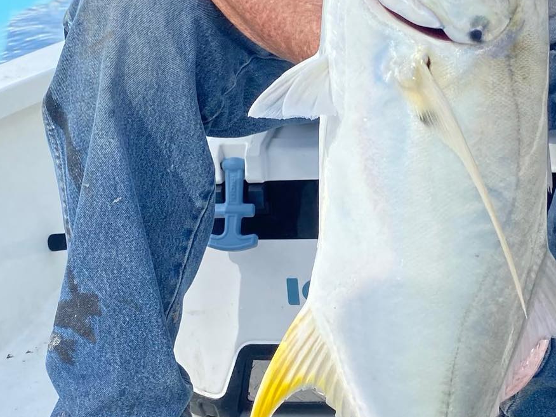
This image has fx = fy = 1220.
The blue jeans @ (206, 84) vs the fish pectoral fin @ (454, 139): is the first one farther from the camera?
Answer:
yep
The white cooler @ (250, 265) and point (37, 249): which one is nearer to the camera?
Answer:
the white cooler @ (250, 265)
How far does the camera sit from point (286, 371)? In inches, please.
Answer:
The depth is 36.8 in.
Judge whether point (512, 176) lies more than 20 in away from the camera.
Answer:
yep
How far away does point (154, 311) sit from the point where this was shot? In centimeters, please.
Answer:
Somewhere near 104.5 cm.
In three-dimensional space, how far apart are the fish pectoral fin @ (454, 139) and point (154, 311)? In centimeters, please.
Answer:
The distance is about 34.2 cm.
